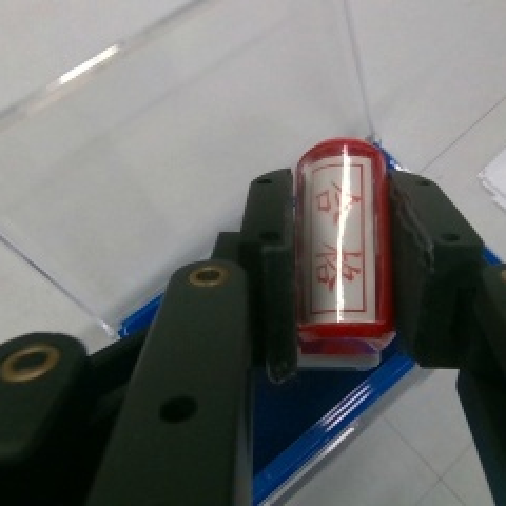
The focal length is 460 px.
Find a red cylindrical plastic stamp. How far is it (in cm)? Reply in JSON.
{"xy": [342, 254], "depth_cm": 10.0}
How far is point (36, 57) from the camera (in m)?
0.248
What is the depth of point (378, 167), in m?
0.108
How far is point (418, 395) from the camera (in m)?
0.178
